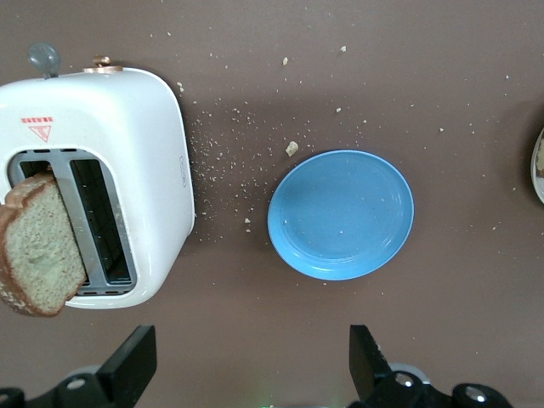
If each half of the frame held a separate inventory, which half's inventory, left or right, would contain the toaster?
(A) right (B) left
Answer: (B) left
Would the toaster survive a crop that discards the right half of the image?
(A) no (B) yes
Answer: (B) yes
